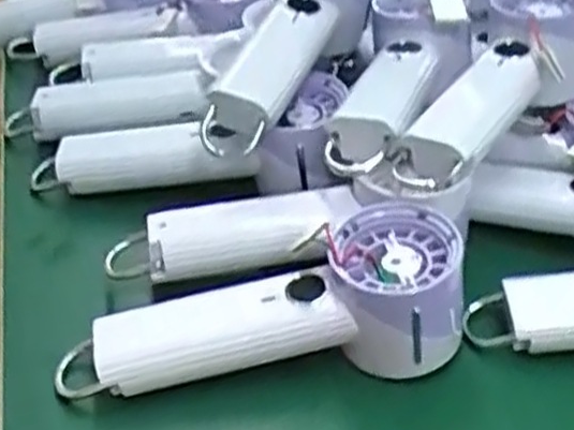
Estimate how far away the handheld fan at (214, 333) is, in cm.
38.4
